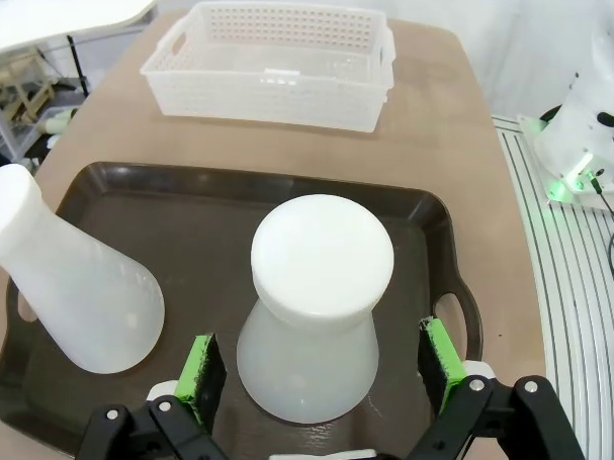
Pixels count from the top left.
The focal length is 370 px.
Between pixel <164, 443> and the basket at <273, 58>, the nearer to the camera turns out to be pixel <164, 443>.
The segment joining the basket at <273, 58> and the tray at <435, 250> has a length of 377 mm.
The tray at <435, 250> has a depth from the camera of 329 mm.
